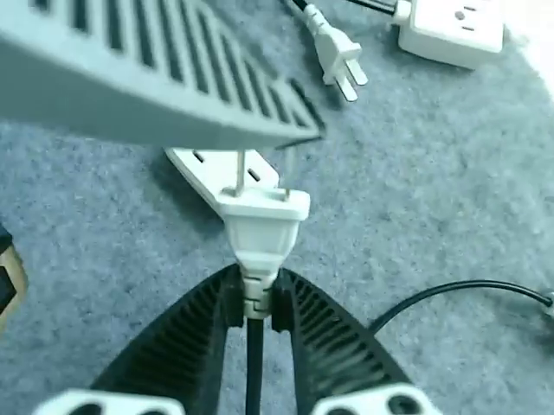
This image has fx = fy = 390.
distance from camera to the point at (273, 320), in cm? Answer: About 12.2 cm.
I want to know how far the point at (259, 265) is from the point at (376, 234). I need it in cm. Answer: Approximately 8.9 cm.
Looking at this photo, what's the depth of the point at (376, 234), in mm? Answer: Close to 190 mm.
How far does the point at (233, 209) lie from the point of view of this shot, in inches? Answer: Roughly 4.2 in.
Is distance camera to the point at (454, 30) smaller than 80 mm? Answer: no
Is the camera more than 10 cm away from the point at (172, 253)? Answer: yes
